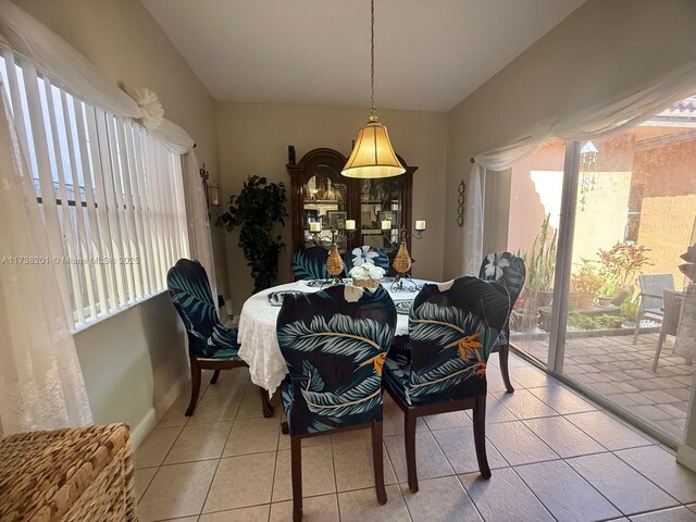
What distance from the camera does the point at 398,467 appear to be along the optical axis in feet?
4.81

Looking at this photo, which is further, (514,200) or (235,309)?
(235,309)

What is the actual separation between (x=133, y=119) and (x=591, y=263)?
3134 millimetres

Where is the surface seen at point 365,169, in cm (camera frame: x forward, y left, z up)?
(188, -12, 60)

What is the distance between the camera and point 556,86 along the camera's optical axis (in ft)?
6.89

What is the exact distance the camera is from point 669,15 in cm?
146

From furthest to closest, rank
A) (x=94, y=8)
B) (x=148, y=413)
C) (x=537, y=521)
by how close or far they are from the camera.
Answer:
(x=148, y=413), (x=94, y=8), (x=537, y=521)

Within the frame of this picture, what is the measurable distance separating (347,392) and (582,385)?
1964mm

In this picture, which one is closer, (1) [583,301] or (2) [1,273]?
(2) [1,273]

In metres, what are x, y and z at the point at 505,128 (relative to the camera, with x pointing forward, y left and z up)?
(2.63, -1.43, 1.20)

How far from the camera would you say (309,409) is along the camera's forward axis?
44.9 inches

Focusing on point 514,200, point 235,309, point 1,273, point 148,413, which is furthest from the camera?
point 235,309

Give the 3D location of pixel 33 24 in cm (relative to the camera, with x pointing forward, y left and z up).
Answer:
(100, 109, 82)

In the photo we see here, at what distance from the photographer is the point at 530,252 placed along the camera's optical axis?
8.32 ft

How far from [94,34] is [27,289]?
130 centimetres

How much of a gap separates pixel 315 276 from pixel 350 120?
201 centimetres

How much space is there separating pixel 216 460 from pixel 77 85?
1.85 m

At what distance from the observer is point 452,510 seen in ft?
4.08

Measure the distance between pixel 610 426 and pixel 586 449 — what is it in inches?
12.9

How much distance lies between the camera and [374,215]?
11.3 ft

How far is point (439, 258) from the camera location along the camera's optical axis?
12.7ft

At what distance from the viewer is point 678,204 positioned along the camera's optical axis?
156 cm

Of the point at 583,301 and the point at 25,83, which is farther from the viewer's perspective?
the point at 583,301
